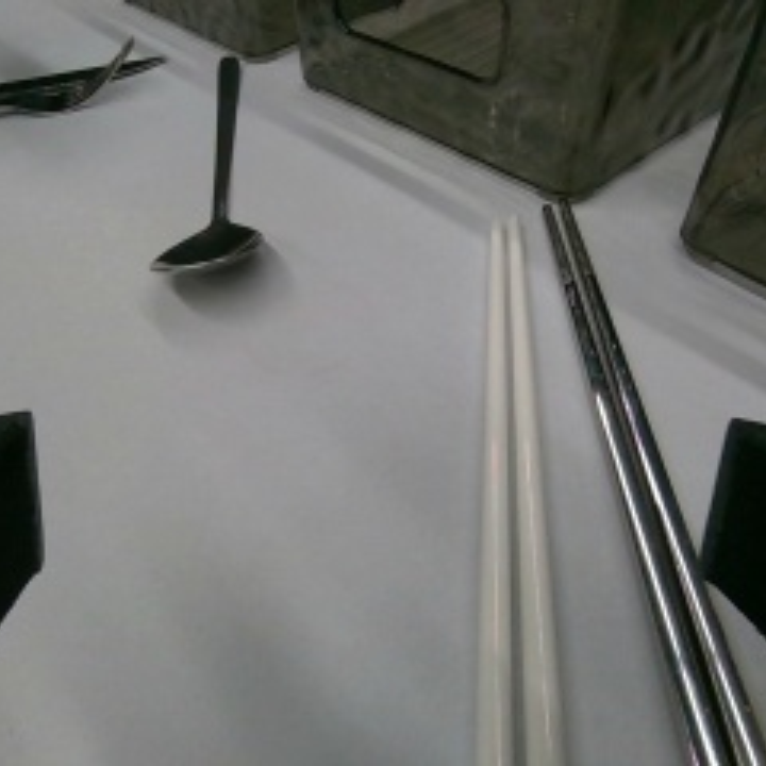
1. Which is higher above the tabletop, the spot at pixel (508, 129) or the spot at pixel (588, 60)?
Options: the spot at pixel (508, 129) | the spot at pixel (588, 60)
the spot at pixel (588, 60)
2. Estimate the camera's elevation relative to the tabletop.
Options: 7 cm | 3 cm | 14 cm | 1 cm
14 cm
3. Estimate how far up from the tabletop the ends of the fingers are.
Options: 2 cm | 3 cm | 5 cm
5 cm
